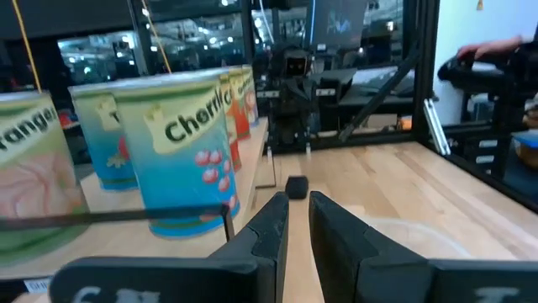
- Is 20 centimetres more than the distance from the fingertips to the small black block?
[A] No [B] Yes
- [A] No
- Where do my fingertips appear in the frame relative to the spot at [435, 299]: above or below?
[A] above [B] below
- [A] above
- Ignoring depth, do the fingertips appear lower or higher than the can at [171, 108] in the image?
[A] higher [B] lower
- [B] lower
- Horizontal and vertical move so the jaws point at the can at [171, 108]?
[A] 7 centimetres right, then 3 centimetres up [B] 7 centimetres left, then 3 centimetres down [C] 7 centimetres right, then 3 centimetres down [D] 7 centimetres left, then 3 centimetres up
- [D] 7 centimetres left, then 3 centimetres up
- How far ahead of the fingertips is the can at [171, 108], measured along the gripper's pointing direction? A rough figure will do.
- 5 centimetres
